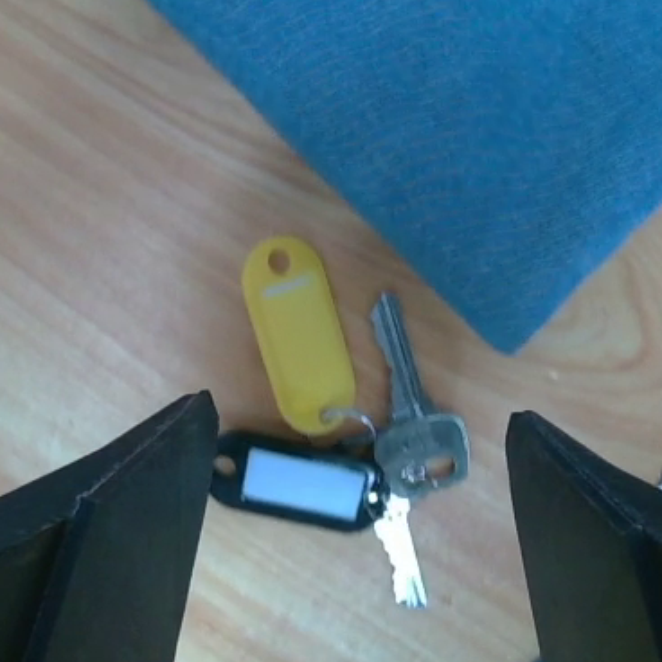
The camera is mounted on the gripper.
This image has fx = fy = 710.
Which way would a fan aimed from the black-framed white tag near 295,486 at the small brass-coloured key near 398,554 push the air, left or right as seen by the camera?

right

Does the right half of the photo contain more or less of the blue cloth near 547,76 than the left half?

more

